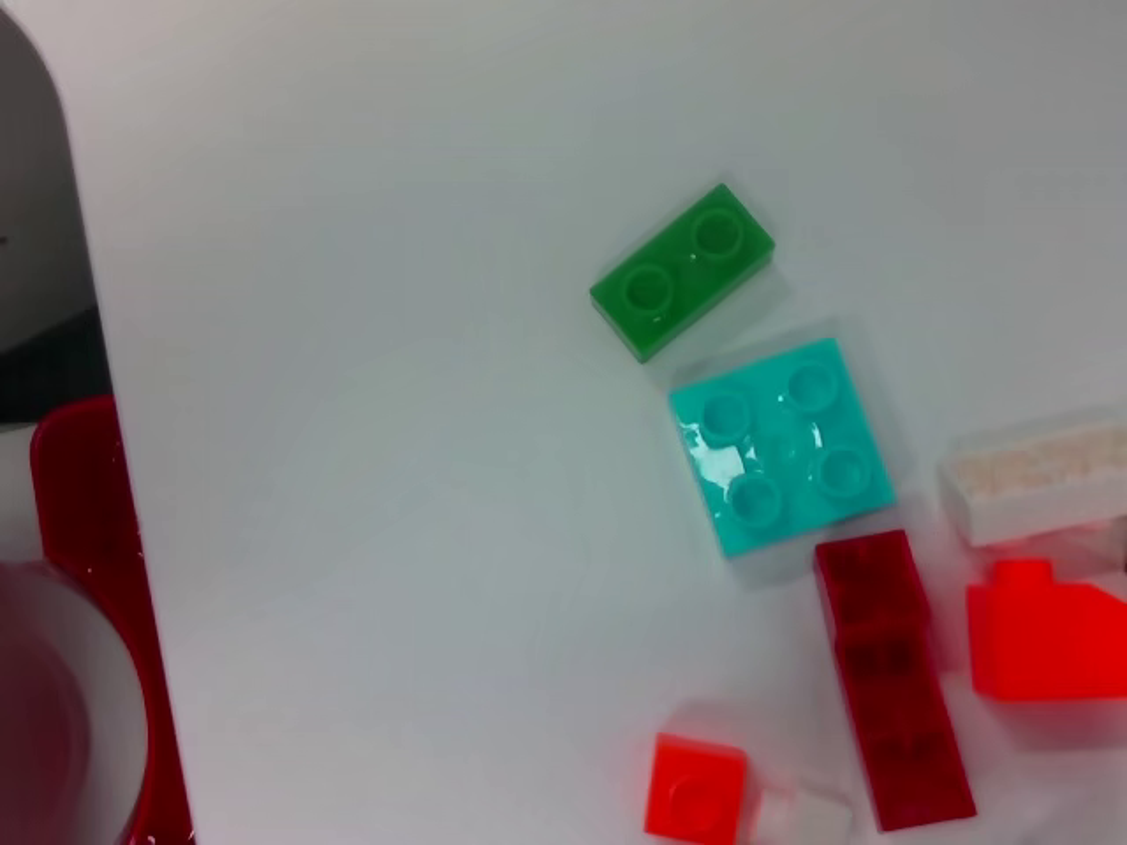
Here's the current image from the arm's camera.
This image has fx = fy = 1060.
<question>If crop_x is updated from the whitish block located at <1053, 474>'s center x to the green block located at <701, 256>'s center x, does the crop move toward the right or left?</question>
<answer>left</answer>
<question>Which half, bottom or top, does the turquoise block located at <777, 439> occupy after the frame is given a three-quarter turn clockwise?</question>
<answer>top</answer>
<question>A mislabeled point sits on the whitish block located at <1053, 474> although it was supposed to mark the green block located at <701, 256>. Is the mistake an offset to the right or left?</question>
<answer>right</answer>
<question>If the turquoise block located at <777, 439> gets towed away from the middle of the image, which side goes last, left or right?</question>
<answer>left</answer>
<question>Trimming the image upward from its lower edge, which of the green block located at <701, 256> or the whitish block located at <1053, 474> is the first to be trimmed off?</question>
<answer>the whitish block</answer>
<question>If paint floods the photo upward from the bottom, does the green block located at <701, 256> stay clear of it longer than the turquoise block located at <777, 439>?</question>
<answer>yes</answer>
